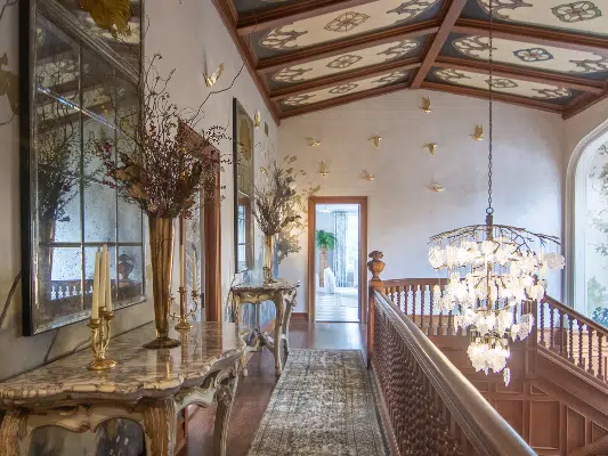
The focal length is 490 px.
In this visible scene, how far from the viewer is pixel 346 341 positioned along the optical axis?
24.2 feet

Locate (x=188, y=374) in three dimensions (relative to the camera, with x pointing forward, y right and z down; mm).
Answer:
(1747, -409, 521)

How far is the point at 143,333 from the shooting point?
8.50 feet

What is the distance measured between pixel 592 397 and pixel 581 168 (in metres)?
4.30

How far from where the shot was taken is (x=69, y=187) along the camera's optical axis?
2.08 m

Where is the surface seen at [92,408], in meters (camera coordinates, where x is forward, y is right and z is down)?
(1.64, -0.70, 0.60)

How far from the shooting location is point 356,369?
216 inches

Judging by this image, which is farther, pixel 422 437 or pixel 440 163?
pixel 440 163

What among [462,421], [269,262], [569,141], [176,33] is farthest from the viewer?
[569,141]

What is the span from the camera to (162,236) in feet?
7.15

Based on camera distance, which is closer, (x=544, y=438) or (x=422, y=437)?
(x=422, y=437)

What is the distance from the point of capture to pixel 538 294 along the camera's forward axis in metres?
5.22

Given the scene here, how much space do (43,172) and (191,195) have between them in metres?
0.60

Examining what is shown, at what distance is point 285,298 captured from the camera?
523cm

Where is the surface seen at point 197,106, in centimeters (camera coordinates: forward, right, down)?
(421, -91, -104)

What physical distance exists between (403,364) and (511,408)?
495 centimetres

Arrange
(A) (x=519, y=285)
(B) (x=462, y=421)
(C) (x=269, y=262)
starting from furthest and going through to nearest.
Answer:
(C) (x=269, y=262) > (A) (x=519, y=285) > (B) (x=462, y=421)

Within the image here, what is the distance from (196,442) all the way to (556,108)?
883 centimetres

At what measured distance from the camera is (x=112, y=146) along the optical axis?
235 centimetres

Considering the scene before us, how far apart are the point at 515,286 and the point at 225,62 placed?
3.89 meters

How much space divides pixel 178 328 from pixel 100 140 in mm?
1003

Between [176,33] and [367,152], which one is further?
[367,152]

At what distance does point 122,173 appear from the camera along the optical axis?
2.06 meters
